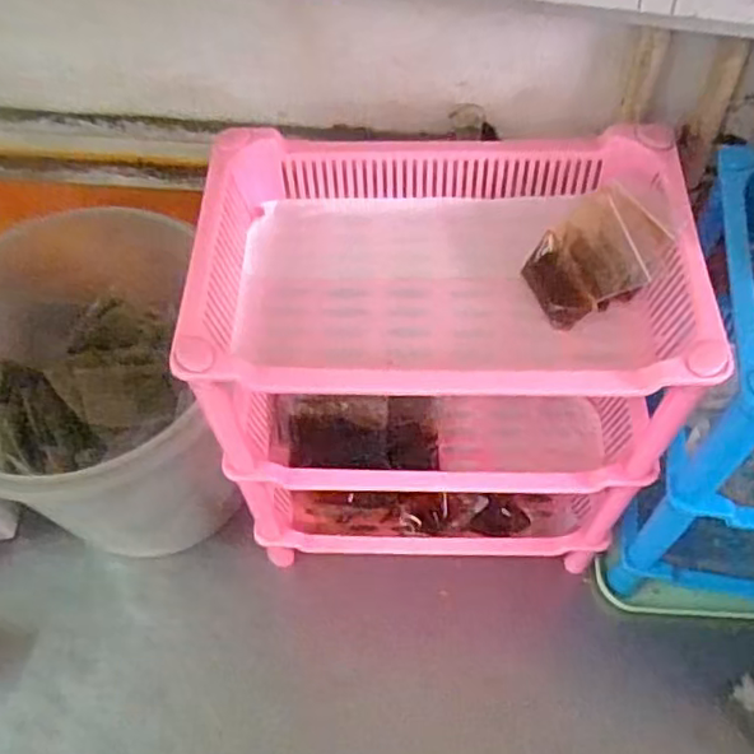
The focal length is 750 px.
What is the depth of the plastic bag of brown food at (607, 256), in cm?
47.1
